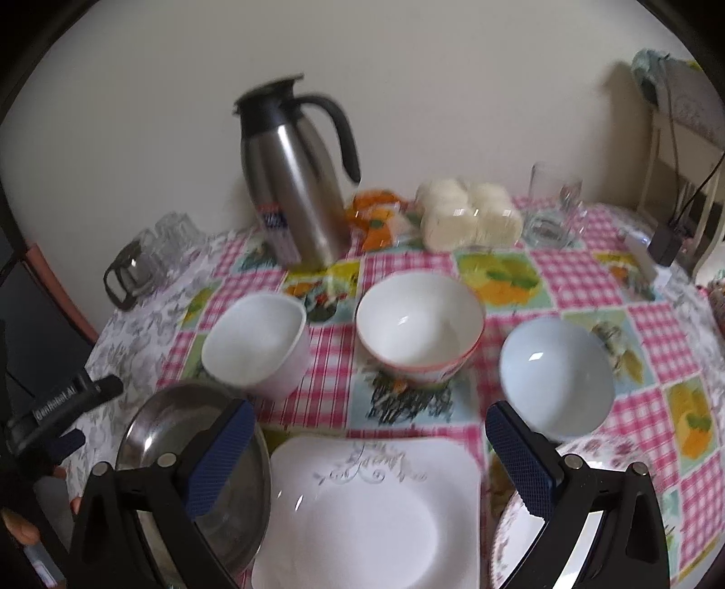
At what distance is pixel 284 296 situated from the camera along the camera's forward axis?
0.288 m

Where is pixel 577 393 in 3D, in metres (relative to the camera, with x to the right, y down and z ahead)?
(0.196, 0.068, 0.199)

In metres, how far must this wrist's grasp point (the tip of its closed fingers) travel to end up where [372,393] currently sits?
0.140

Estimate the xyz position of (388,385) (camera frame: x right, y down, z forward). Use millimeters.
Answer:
(21, 64, 267)

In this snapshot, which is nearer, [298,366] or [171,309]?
[298,366]

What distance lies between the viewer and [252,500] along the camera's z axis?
20.2cm

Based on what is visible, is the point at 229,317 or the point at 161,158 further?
the point at 161,158

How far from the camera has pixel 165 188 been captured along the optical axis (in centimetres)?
48.3

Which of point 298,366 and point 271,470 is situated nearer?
point 271,470

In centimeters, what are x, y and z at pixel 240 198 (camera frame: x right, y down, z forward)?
(-27.7, -26.3, 52.1)

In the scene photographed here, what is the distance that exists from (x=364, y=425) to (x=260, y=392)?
4.02 inches

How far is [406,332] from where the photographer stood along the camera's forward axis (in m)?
0.301

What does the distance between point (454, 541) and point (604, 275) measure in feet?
1.297

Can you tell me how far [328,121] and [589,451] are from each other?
594mm

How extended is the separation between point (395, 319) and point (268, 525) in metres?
0.236

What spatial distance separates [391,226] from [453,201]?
0.096 metres

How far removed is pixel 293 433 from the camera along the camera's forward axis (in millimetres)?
248

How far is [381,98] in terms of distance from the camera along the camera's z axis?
372mm

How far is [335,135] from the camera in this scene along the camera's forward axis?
0.425 m

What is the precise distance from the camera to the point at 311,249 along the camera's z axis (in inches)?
14.84

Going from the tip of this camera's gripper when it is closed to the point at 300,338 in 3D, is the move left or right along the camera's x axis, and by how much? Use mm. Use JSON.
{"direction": "left", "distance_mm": 62}

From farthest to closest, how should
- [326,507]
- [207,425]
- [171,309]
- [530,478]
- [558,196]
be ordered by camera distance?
[171,309] → [558,196] → [207,425] → [326,507] → [530,478]

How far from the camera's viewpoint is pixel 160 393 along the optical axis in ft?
0.851

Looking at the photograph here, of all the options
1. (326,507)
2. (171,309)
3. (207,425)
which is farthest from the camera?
(171,309)

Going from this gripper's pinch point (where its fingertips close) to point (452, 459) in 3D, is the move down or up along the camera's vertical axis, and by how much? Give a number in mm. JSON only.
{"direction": "down", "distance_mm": 69}

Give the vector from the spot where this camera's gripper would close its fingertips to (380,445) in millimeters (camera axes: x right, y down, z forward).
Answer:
(9, 64, 77)

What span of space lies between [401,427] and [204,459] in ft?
0.647
